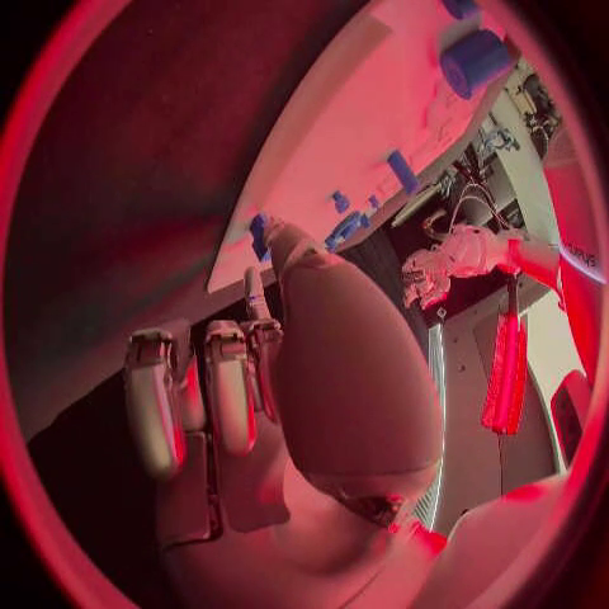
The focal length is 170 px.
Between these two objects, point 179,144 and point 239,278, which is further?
point 239,278

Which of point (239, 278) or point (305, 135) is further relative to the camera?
point (239, 278)

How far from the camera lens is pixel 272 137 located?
68 mm

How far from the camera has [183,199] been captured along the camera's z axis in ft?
0.235

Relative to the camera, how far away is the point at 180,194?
68 mm

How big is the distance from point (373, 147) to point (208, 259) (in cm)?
15.4

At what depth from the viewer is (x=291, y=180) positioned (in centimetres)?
10.1

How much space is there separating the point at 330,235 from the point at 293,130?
0.760 ft

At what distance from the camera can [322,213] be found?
7.31 inches

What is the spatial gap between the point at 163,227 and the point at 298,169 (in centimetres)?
8.6

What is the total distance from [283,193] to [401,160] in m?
0.116

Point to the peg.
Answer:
(259,235)

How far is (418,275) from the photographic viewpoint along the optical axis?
345mm

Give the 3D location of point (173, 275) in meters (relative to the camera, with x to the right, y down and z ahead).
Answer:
(-0.103, -0.018, 0.116)

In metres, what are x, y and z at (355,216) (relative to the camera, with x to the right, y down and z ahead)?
(0.095, -0.120, 0.267)

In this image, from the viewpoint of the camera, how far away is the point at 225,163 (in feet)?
0.233

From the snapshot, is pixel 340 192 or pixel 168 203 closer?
pixel 168 203

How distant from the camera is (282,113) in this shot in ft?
0.202
